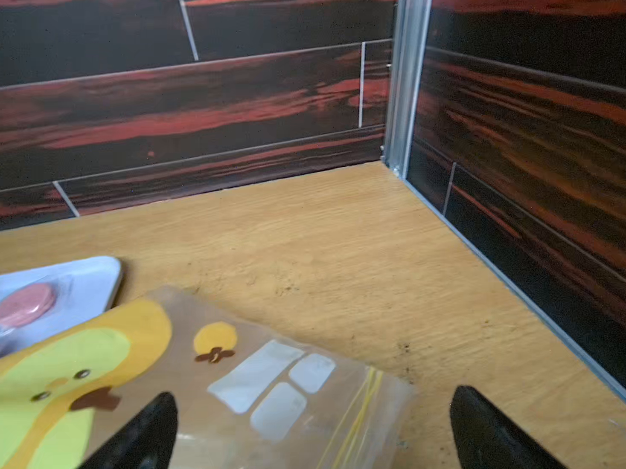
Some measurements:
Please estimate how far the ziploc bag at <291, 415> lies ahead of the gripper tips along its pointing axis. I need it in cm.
~2.4 cm.
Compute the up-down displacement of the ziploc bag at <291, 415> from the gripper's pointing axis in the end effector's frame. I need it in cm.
4.1 cm down.
